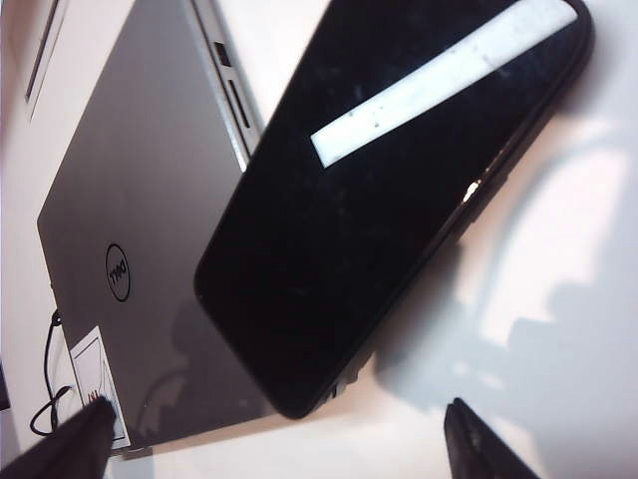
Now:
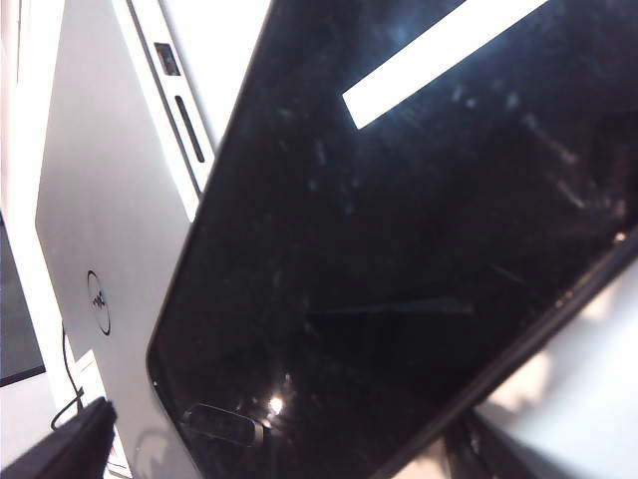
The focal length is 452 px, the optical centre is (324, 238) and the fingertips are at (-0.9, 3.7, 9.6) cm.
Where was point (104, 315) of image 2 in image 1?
[123, 283]
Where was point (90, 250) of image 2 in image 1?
[114, 226]
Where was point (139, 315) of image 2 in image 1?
[168, 268]
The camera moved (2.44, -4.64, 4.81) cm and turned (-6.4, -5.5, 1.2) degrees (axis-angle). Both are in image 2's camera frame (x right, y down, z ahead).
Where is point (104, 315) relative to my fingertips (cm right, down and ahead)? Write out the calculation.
Match in image 1: (123, 283)
Lens distortion: small
Corrected for the turn = (123, 283) rotated by (6.4, 5.5, -1.2) degrees = (174, 235)
Disparity in y = 235 - 315 = -80 px
Pixels from centre = 235 - 238 = -3 px
Depth = (focal length * move down - pixels from centre * move ahead) / disparity = (452 * (-4.64) - (-3) * 4.81) / (-80) = (-2097.28 - (-14.43)) / (-80) = -2082.85 / (-80) = 26.0 cm
Right of the camera = (x - centre x) * depth / focal length = (104 - 324) * 26.0 / 452 = -12.7 cm
Down from the camera = (y - centre y) * depth / focal length = (315 - 238) * 26.0 / 452 = 4.4 cm
Offset = (right, down, depth) - fingertips = (-12.7, 4.4, 26.0) - (-0.9, 3.7, 9.6) = (-11.8, 0.7, 16.4) cm
Would the fingertips close on that exact spot? no
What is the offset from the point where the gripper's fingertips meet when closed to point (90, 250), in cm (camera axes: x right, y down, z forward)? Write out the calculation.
Match in image 1: (114, 226)
Lens distortion: small
Corrected for the turn = (114, 226) rotated by (6.4, 5.5, -1.2) degrees = (162, 180)
Disparity in x = 162 - 90 = 72 px
Pixels from centre = 162 - 324 = -162 px
Depth = (focal length * move right - pixels from centre * move ahead) / disparity = (452 * 2.44 - (-162) * 4.81) / 72 = (1102.88 - (-779.22)) / 72 = 1882.1 / 72 = 26.1 cm
Right of the camera = (x - centre x) * depth / focal length = (90 - 324) * 26.1 / 452 = -13.5 cm
Down from the camera = (y - centre y) * depth / focal length = (250 - 238) * 26.1 / 452 = 0.7 cm
Offset = (right, down, depth) - fingertips = (-13.5, 0.7, 26.1) - (-0.9, 3.7, 9.6) = (-12.6, -3.0, 16.5) cm
Would the fingertips close on that exact spot? no
